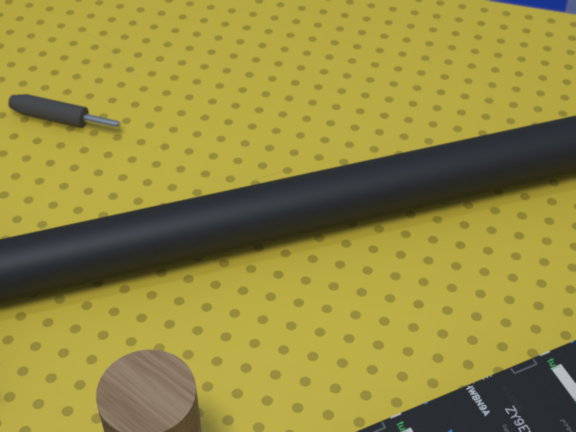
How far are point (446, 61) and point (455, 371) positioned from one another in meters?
0.181

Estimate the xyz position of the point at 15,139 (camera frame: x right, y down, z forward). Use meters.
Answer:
(-0.126, -0.035, 0.464)

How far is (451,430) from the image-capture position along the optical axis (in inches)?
13.54

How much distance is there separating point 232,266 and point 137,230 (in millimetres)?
44

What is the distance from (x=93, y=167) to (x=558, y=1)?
1425 mm

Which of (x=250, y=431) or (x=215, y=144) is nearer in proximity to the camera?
(x=250, y=431)

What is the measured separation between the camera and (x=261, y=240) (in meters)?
0.409

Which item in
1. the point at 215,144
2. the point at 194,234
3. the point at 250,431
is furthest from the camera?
the point at 215,144

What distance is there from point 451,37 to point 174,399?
0.911 ft

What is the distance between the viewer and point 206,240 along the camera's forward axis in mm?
401

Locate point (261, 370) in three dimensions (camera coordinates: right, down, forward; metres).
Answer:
(-0.010, 0.059, 0.381)

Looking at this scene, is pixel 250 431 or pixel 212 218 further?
pixel 212 218

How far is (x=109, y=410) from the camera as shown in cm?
30.7

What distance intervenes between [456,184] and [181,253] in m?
0.118

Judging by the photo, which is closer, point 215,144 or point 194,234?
point 194,234

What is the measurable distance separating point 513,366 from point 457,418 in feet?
0.103

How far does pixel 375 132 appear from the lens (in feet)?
1.531

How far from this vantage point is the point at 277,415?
0.369 m

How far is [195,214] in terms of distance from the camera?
1.311 ft

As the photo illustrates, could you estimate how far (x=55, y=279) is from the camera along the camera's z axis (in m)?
0.391

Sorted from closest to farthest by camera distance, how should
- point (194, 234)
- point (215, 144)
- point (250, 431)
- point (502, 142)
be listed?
1. point (250, 431)
2. point (194, 234)
3. point (502, 142)
4. point (215, 144)

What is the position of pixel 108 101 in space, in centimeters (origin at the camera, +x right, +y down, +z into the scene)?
(-8.6, -5.5, 48.0)

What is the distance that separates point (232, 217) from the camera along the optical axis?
40.1 centimetres
